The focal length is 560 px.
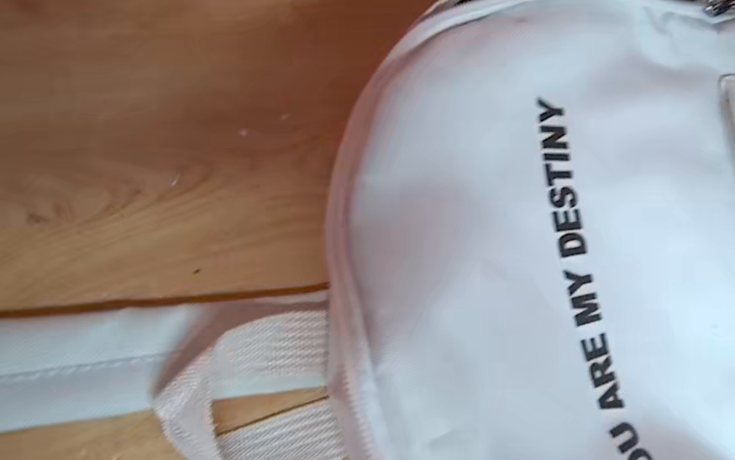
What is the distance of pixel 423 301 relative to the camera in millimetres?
189

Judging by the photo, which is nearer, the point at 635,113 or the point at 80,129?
the point at 635,113

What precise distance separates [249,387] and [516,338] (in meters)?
0.12

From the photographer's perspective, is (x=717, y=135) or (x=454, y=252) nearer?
(x=454, y=252)

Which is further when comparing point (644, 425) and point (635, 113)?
point (635, 113)

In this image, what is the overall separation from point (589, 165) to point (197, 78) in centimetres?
17.9

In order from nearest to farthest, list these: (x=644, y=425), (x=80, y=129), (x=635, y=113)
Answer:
(x=644, y=425) → (x=635, y=113) → (x=80, y=129)

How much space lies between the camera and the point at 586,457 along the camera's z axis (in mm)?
200

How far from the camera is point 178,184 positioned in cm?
28.2

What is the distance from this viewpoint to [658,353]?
0.789 ft

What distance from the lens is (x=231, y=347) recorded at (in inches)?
10.57

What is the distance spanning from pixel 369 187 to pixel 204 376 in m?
0.12

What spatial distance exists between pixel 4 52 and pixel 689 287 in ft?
1.03

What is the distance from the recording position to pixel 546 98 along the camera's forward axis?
0.24 m

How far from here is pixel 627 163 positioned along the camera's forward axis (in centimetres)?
25.3

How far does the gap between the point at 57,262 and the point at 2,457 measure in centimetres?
7.0

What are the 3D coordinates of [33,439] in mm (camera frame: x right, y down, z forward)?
(-121, 76, 270)

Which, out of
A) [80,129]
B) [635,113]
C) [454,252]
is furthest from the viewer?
[80,129]

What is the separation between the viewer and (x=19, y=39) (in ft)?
0.94

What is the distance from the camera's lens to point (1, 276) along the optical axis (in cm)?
27.7

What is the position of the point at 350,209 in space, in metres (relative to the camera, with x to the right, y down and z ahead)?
(-0.003, -0.006, 0.196)

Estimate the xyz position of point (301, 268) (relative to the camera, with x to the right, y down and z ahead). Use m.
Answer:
(-0.026, 0.016, 0.280)

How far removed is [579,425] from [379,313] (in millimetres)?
92
